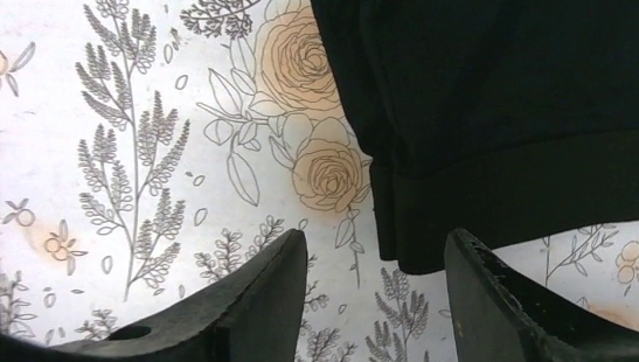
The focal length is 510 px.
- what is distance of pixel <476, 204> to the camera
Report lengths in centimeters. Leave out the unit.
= 18.4
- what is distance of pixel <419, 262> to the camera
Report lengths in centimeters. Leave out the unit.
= 18.5
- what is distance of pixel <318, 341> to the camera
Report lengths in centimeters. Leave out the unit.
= 20.0
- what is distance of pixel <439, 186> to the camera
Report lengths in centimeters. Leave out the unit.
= 17.9
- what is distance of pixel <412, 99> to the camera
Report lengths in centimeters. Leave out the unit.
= 16.9
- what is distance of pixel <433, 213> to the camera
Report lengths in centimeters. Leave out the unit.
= 18.1
